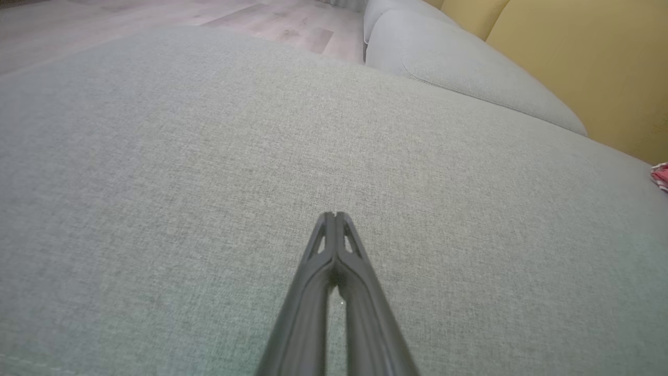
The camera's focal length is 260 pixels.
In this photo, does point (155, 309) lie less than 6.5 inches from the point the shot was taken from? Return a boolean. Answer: True
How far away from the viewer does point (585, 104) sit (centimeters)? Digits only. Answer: 71
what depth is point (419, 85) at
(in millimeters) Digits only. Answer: 380
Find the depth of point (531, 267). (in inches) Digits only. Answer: 7
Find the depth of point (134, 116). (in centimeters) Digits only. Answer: 19
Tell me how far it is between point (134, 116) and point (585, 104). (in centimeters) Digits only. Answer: 105
